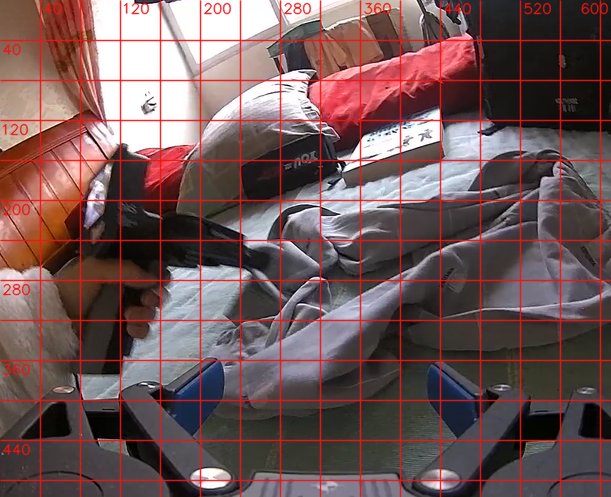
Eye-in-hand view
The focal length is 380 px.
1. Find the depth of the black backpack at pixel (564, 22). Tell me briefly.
About 17.5 in from the camera.
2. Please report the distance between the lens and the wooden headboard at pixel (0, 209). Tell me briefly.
Roughly 45.6 in.
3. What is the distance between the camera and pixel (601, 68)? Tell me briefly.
17.0 in or so.
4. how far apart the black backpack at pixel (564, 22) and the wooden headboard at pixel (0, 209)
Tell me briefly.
Somewhere around 68.8 in.
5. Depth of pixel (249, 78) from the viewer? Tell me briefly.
102.1 in.
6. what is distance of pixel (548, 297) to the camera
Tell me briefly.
Around 9.9 in.
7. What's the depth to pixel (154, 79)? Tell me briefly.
I'd say 91.2 in.
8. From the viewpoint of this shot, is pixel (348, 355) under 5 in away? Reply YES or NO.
NO
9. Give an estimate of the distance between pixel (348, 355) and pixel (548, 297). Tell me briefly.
Close to 6.3 in.
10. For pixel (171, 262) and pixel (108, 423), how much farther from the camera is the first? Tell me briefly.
It's 9.8 in farther away.
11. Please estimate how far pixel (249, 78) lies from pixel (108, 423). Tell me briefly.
Approximately 111.7 in.
